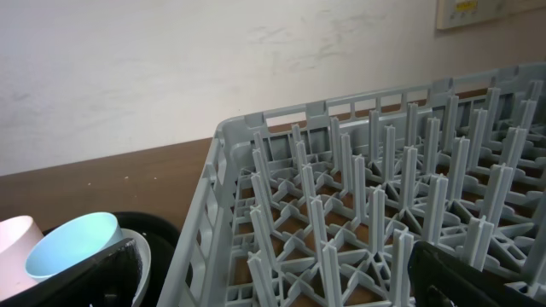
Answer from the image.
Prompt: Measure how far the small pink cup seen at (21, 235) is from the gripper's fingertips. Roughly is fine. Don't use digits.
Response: thirty centimetres

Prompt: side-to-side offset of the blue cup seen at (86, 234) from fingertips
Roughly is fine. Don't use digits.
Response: left nineteen centimetres

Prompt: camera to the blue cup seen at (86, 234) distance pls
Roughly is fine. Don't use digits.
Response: twenty-nine centimetres

